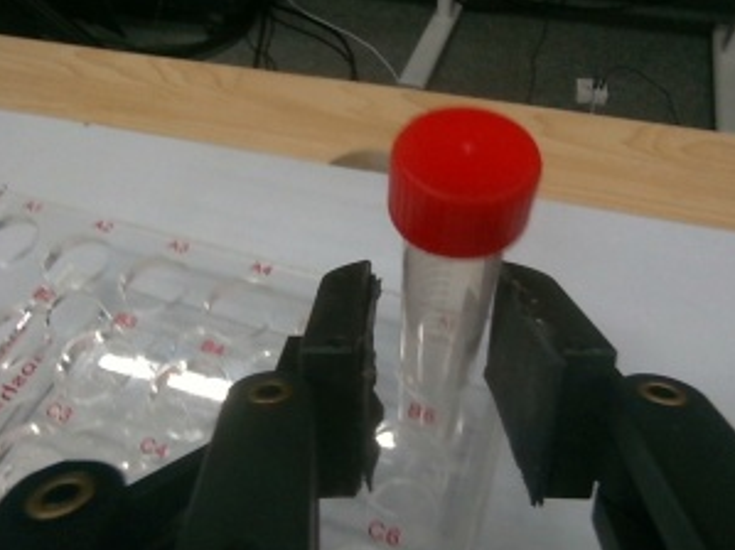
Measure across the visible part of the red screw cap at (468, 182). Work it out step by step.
Physical size ≈ 1.9 cm
Edges: (392, 182), (537, 182)
Apparent size = 537 - 392 = 145 px
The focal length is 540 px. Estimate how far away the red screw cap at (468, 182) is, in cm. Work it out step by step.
Depth = focal length · physical size / apparent size = 540 · 1.9 / 145 = 7.1 cm
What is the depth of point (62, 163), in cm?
26.9
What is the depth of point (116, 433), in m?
0.111
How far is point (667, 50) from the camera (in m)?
1.409
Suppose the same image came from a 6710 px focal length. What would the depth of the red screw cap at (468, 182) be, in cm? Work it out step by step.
Depth = focal length · physical size / apparent size = 6710 · 1.9 / 145 = 87.9 cm
